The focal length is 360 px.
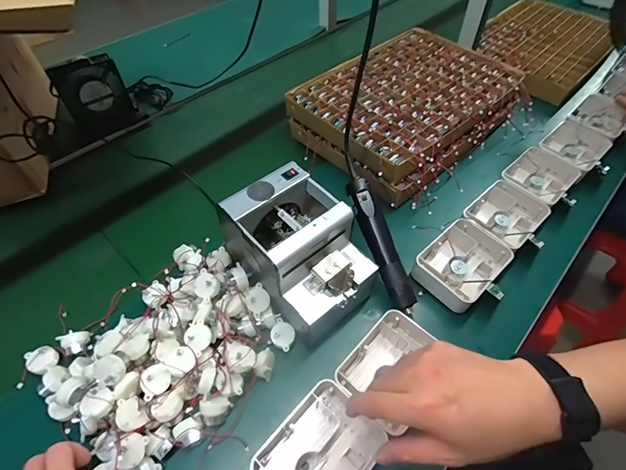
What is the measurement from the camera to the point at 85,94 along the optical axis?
2.342 ft

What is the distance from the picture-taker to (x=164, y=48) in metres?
1.048

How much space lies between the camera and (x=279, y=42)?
113.1 centimetres

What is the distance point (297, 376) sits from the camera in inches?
18.35

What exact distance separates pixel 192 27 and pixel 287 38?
0.286 metres

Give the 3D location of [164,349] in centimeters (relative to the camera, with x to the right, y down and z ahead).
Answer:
(-17.7, 13.6, 42.4)

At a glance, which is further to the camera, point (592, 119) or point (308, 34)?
point (308, 34)

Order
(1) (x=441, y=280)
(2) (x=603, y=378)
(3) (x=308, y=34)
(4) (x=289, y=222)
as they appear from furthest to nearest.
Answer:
(3) (x=308, y=34)
(1) (x=441, y=280)
(4) (x=289, y=222)
(2) (x=603, y=378)

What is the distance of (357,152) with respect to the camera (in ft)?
2.018

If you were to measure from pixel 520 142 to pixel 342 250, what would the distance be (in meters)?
0.531

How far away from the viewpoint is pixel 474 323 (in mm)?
507

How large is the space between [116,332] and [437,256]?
1.559ft

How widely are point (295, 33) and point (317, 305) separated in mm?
978

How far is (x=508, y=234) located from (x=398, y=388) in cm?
41.2

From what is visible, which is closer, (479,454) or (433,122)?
(479,454)

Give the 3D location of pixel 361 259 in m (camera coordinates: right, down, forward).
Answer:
(0.064, 0.033, 0.474)

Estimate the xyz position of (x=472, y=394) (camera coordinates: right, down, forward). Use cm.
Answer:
(11.6, 11.6, 25.9)

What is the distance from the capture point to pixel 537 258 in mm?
549

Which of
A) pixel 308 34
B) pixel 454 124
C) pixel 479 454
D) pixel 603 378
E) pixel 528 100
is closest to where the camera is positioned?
pixel 479 454

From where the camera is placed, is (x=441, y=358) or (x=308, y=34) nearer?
(x=441, y=358)

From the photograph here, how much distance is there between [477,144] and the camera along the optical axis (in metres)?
0.694

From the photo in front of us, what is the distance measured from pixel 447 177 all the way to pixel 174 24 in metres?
0.917

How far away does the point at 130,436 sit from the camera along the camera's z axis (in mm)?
378
